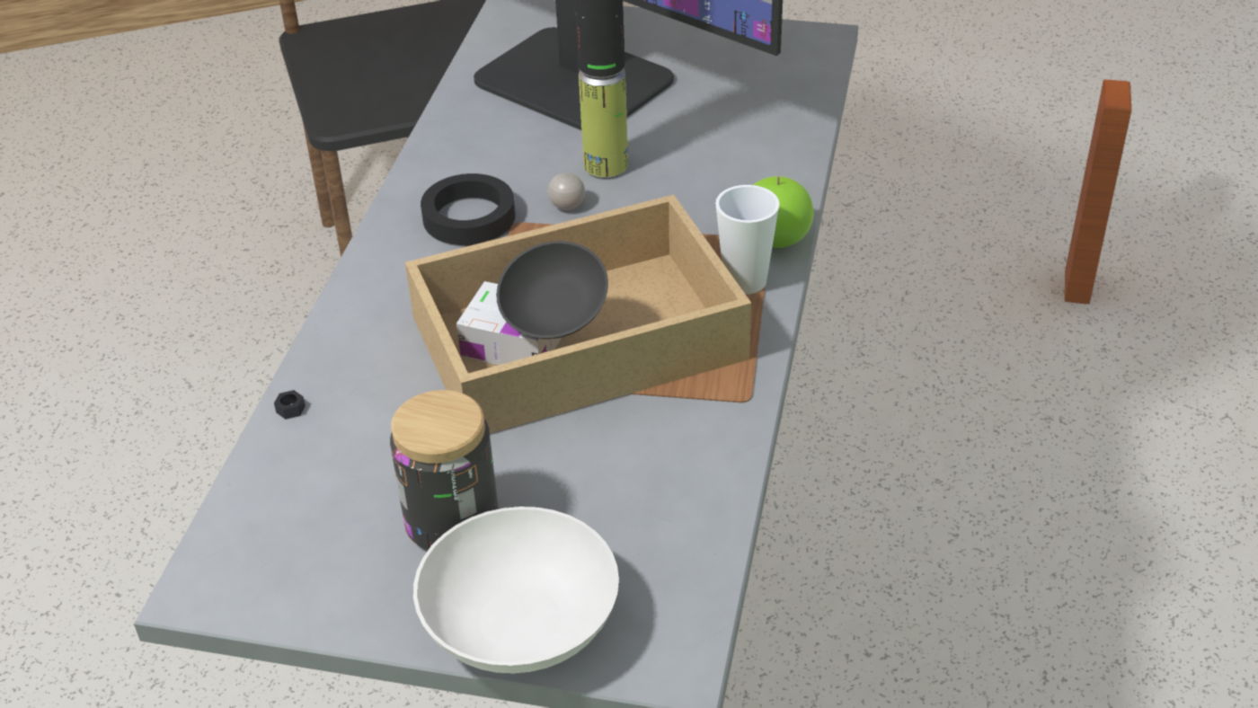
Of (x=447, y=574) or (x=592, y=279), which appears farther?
(x=592, y=279)

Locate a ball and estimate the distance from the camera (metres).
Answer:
(566,191), 1.781 metres

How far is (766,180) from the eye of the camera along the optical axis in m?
1.719

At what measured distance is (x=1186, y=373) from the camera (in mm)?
2891

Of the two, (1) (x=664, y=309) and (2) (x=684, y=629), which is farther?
(1) (x=664, y=309)

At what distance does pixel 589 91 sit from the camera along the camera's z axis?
5.831ft

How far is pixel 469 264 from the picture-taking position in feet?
5.382

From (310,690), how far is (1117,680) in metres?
1.228

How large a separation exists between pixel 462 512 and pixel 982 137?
2381 millimetres

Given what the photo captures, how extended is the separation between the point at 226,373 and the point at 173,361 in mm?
114

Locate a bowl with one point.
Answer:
(516,588)

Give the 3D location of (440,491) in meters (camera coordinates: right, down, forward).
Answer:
(-0.163, 0.119, 1.360)

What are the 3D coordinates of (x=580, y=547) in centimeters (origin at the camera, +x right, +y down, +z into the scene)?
(-4.2, 17.0, 138.0)

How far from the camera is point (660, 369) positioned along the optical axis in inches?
61.69

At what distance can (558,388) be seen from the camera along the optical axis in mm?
1531

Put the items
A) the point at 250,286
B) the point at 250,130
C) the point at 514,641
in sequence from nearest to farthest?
1. the point at 514,641
2. the point at 250,286
3. the point at 250,130

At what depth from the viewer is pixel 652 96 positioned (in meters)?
1.980

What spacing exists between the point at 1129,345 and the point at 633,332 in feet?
5.601

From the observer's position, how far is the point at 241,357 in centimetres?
299.4
